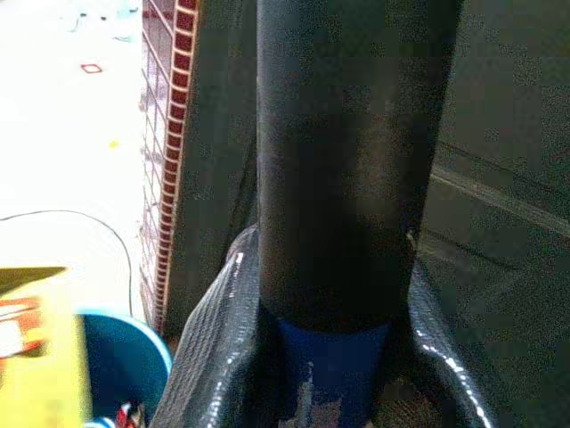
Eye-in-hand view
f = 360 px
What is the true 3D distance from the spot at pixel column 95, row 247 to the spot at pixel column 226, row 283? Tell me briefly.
Around 967 mm.
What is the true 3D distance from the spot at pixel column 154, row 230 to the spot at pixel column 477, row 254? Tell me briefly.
Around 451 mm.
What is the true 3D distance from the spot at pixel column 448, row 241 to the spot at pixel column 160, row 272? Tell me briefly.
Around 430 mm.
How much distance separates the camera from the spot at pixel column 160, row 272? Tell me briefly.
The spot at pixel column 160, row 272 sits about 583 mm away.
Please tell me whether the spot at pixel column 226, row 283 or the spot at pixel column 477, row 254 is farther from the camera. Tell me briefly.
The more distant is the spot at pixel column 477, row 254.
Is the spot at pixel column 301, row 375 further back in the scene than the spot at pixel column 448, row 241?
no
